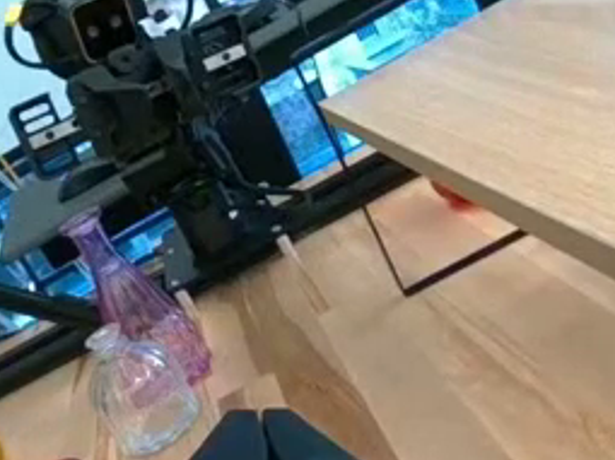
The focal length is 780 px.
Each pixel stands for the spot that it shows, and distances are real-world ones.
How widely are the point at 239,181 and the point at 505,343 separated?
36.8cm

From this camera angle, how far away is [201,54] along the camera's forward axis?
0.581 meters

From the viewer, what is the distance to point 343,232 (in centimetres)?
71.3

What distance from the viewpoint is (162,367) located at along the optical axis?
1.714 ft

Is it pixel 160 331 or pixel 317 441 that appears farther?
pixel 160 331

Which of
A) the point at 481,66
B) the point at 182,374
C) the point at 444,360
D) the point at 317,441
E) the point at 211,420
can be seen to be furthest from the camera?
the point at 182,374

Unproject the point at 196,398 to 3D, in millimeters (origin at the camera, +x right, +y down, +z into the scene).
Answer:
(-78, 119, 539)

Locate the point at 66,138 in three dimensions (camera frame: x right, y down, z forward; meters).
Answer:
(-0.173, -0.066, 0.550)

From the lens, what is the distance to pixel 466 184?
28.3cm

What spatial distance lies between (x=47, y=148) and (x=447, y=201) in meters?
0.323

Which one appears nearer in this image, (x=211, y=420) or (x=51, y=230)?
(x=211, y=420)

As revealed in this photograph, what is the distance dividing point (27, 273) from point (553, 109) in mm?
897

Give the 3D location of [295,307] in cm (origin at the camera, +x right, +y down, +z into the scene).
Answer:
(-1.1, 6.1, 61.6)

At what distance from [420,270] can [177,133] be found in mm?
245

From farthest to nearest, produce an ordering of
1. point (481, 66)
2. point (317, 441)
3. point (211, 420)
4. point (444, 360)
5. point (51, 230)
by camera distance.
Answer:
point (51, 230) > point (211, 420) > point (444, 360) > point (481, 66) > point (317, 441)

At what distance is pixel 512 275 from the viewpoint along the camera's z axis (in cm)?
51.1

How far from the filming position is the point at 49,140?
1.788 ft

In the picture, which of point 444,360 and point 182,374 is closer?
point 444,360

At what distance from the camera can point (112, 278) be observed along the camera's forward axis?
1.761 feet

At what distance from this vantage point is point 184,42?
1.848 ft

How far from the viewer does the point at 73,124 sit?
1.821 ft

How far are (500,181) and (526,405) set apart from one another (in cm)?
17.0

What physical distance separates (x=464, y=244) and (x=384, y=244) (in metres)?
0.081
